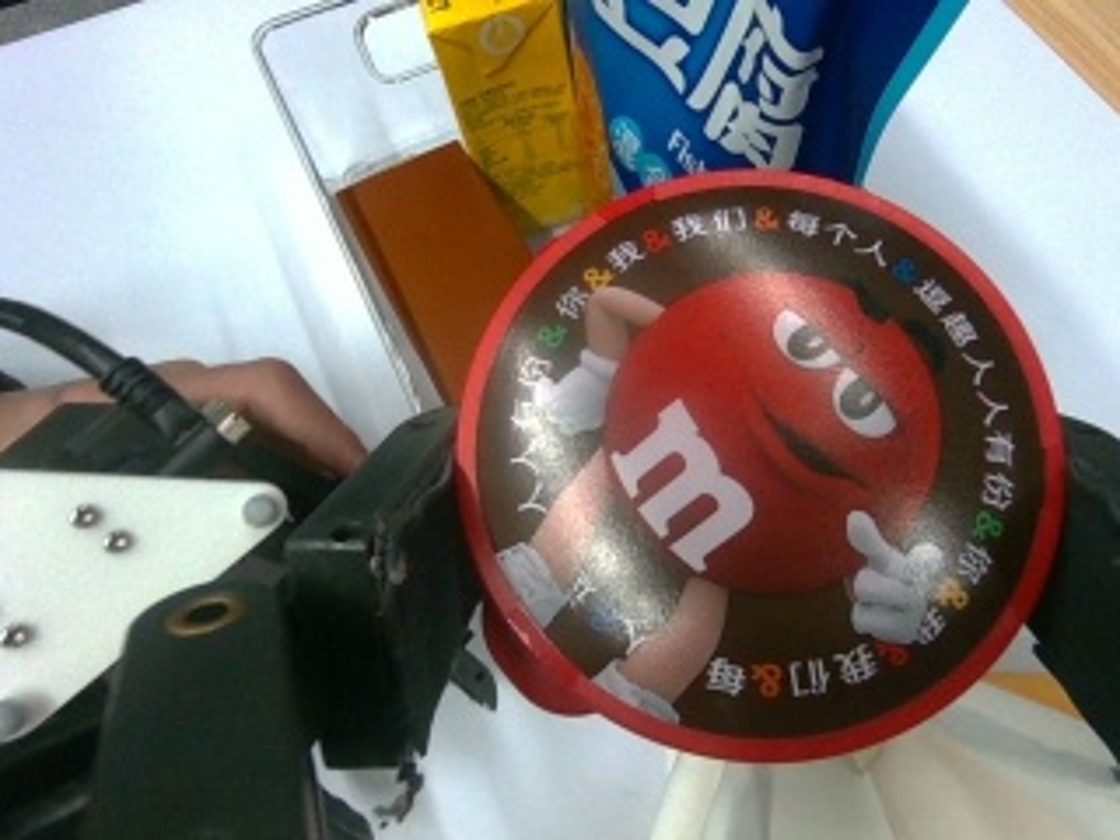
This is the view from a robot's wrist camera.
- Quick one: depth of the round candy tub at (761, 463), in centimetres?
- Around 8.3 centimetres
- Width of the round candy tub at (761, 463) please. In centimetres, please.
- Around 6.6 centimetres
